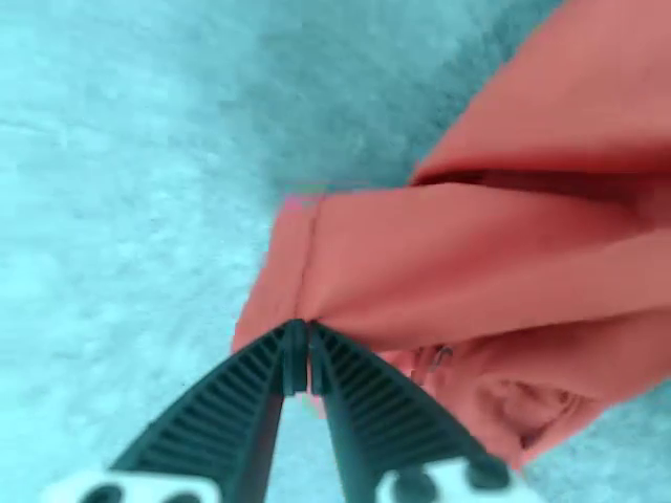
The spot at pixel (x=291, y=130) and the spot at pixel (x=278, y=366): which of them is farther from the lens? Answer in JSON.
=> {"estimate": "spot at pixel (x=291, y=130)"}
What distance separates the spot at pixel (x=146, y=146) from the spot at pixel (x=483, y=170), in m? A rough figure will do. Answer in JSON.
=> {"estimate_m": 0.14}
Which is more close to camera, the spot at pixel (x=44, y=477) or the spot at pixel (x=146, y=146)? Answer in JSON.
=> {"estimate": "spot at pixel (x=146, y=146)"}
Estimate the distance from the camera to the spot at pixel (x=516, y=110). Use m. A rough figure will do. Answer in JSON.
=> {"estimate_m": 0.14}
From this vantage point, how far off is the spot at pixel (x=132, y=174), in m? A rough figure will do. Answer in JSON.
=> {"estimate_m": 0.21}
What's the depth to the spot at pixel (x=483, y=170), in m? A rough figure will do. Answer in JSON.
=> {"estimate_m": 0.15}
Give the 3D distance separating the spot at pixel (x=278, y=366) and the spot at pixel (x=291, y=130). Use m. A rough figure will do. Answer in JSON.
=> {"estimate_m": 0.11}
I want to know how far the spot at pixel (x=516, y=110) is from the spot at pixel (x=44, y=477). Use m. A rough figure will do. Answer in JSON.
=> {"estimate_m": 0.31}
